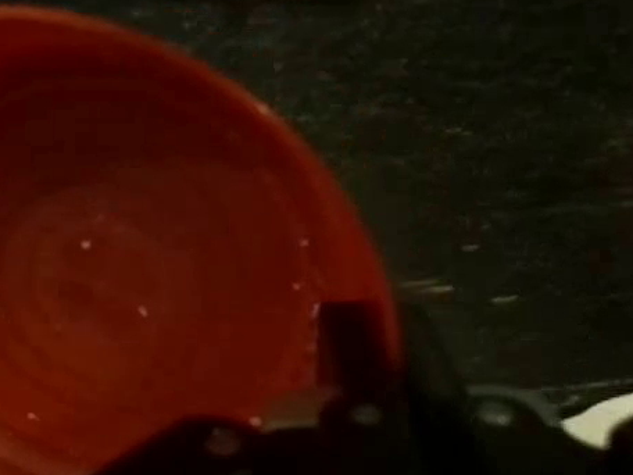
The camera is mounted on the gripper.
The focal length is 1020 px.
measured depth of the red bowl near [77, 260] (inches): 8
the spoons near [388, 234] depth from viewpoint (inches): not visible
farther from viewpoint the surface at [21, 456] vs the surface at [386, 446]: surface at [21, 456]
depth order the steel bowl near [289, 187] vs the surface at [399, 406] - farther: can't see any steel bowl
